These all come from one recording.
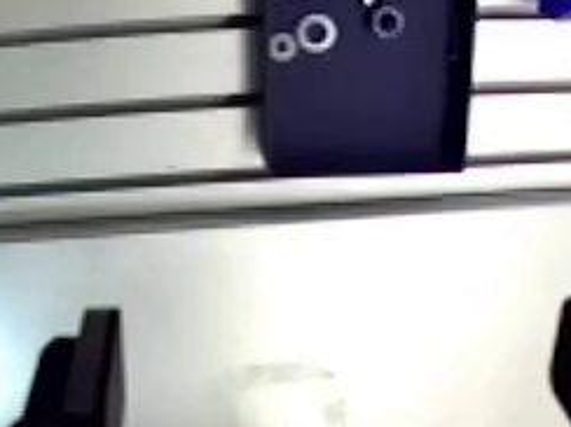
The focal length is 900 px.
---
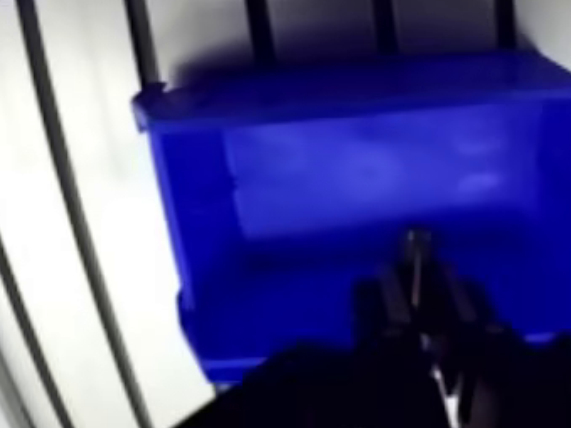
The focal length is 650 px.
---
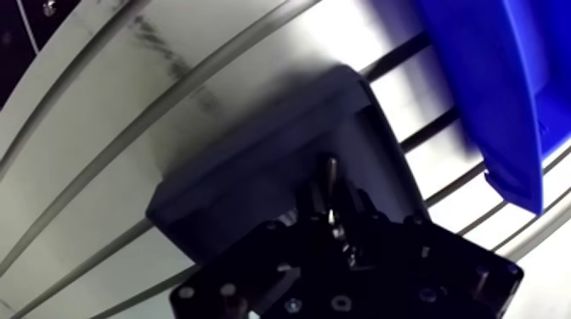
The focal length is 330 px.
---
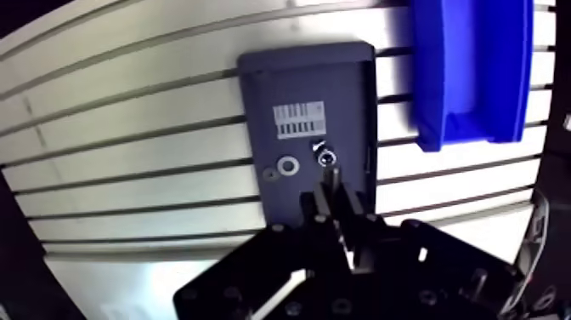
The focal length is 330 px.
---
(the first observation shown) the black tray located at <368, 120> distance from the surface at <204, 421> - 24.8 centimetres.
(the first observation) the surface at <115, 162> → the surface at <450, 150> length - 21.2 centimetres.
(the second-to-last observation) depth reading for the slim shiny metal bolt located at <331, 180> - 16.9 centimetres.
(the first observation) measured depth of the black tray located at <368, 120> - 56.2 centimetres.
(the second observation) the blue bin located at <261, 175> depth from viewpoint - 27.8 centimetres.
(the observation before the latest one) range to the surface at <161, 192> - 16.5 centimetres.
